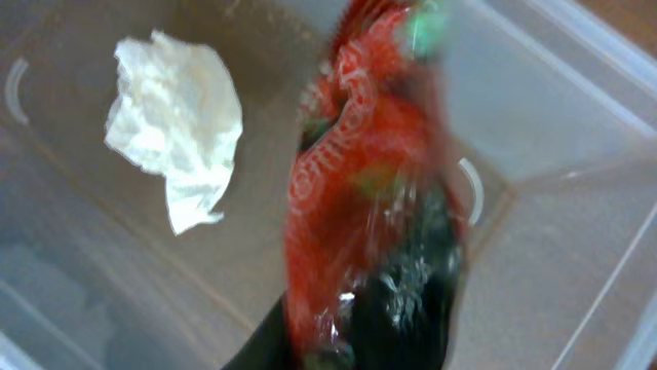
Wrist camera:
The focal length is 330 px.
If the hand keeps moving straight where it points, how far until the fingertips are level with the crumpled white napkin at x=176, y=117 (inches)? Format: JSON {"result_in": 3.4}
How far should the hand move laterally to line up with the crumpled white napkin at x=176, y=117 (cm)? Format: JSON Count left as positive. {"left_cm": 7.3}
